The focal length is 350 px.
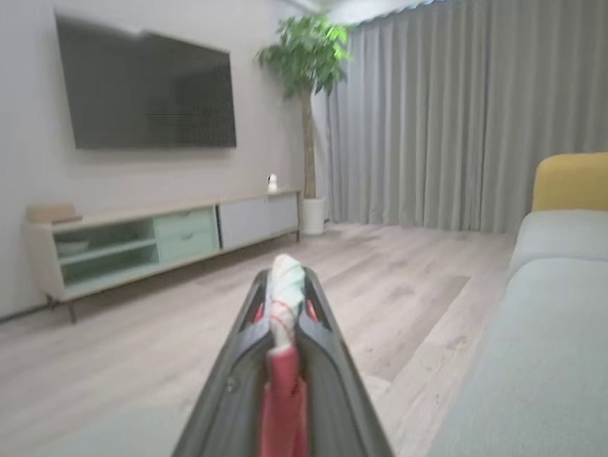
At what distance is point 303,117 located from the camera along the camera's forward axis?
3299 millimetres

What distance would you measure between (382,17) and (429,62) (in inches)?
25.64

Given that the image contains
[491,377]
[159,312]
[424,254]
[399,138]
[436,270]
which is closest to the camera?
[491,377]

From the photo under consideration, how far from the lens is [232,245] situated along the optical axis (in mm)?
2458

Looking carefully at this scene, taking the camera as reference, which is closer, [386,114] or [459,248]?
[459,248]

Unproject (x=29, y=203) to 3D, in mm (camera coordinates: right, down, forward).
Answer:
(-1455, -134, 1742)

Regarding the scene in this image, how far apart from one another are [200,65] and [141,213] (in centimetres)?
121.7

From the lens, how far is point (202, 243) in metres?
2.248

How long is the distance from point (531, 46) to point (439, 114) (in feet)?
2.627

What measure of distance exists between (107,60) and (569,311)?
2.363m

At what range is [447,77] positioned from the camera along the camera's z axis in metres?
3.222

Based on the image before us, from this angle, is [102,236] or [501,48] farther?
[501,48]

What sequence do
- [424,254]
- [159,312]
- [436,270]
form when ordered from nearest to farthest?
[159,312], [436,270], [424,254]

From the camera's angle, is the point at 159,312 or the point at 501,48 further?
the point at 501,48

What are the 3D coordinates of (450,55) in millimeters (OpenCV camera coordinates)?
(1275, -1497, 3176)

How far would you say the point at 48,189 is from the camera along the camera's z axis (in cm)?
181.4

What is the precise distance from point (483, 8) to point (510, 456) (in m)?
3.512

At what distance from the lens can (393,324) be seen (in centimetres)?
151.8

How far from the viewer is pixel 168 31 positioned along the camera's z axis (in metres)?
2.339

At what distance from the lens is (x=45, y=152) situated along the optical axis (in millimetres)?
1792

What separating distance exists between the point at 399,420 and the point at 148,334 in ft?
3.748

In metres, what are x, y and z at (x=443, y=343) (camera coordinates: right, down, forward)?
(0.539, 0.446, 1.343)

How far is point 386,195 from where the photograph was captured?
3730 mm
